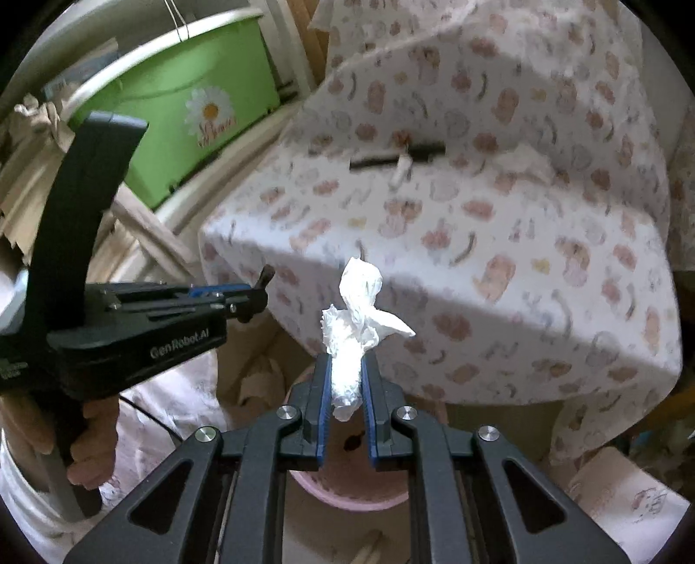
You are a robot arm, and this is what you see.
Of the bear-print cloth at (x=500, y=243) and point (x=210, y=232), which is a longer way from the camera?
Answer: point (x=210, y=232)
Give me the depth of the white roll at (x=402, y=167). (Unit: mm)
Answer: 267
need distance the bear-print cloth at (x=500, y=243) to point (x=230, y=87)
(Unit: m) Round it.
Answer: 0.53
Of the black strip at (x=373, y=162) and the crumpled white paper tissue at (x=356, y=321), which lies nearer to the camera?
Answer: crumpled white paper tissue
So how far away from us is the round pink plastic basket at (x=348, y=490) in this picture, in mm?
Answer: 323
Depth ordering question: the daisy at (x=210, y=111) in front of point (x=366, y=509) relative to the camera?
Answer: no
